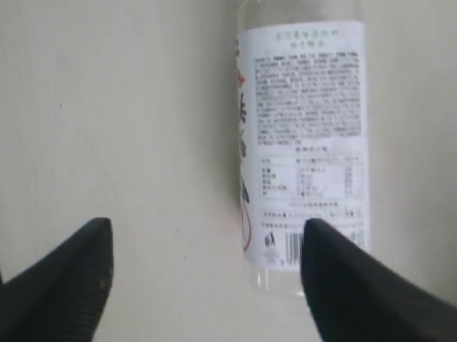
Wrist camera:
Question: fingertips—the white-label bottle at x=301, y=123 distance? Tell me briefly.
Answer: Around 8.7 cm to the white-label bottle at x=301, y=123.

